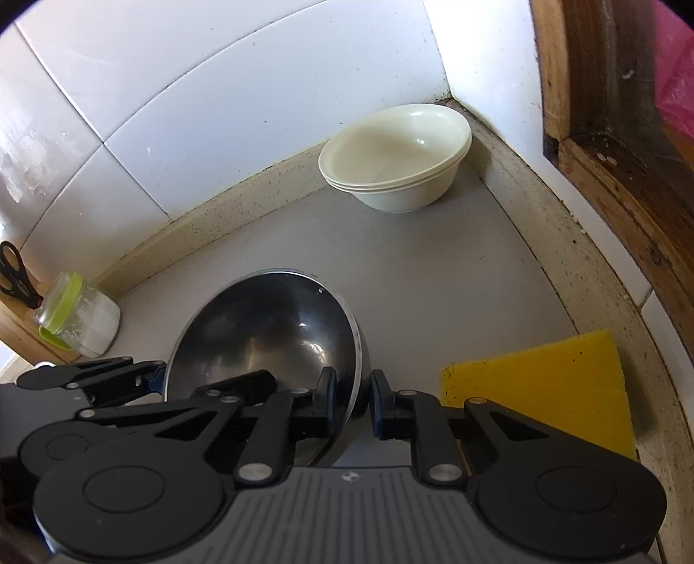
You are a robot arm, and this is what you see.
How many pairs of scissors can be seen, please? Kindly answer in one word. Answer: One
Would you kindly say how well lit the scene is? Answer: The scene is brightly lit, with light reflecting off the glossy wall tiles.
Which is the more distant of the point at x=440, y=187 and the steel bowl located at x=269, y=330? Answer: The point at x=440, y=187.
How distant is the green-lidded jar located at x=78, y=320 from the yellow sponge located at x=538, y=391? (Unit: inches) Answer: About 16.2 inches.
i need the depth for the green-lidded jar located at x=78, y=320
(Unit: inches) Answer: About 10.6 inches.
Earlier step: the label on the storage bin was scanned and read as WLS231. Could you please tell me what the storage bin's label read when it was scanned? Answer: The storage bin's label read WLS231.
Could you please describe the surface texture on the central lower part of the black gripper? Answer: Parallel raised ridges
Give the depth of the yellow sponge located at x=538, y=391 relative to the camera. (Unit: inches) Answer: About 4.0 inches.
